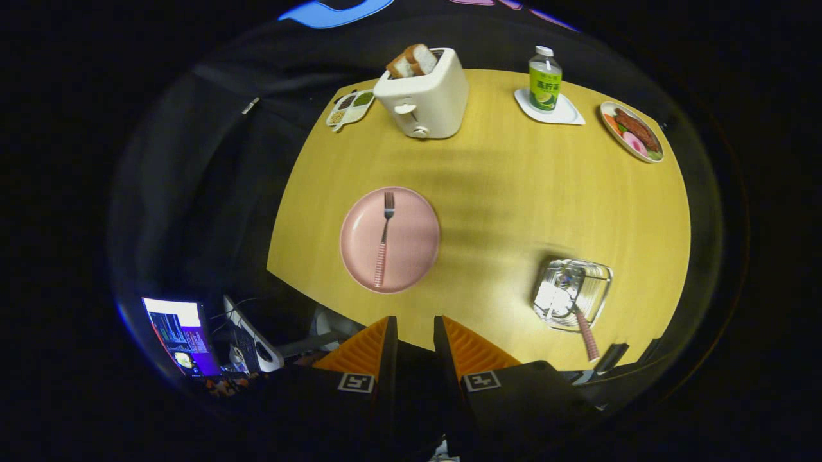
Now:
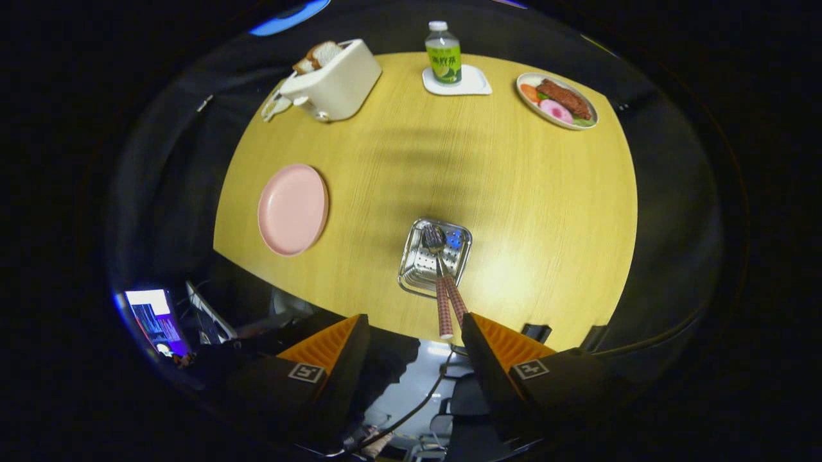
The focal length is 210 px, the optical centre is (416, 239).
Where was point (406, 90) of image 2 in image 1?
[502, 112]
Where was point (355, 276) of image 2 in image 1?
[468, 312]
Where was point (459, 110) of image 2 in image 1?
[562, 140]
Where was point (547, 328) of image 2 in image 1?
[625, 346]
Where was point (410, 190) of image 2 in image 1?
[533, 223]
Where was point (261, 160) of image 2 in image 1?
[334, 176]
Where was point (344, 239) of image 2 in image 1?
[458, 272]
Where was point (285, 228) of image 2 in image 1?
[378, 257]
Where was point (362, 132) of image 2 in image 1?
[469, 154]
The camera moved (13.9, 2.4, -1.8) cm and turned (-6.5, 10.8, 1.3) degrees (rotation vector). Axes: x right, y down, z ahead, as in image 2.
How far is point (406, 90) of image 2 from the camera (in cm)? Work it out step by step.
Same point in image 1: (502, 112)
Lens distortion: too large to triangulate
Estimated depth ≈ 35.9 cm
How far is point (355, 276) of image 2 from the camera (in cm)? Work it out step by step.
Same point in image 1: (468, 312)
Lens distortion: too large to triangulate
Estimated depth ≈ 37.3 cm
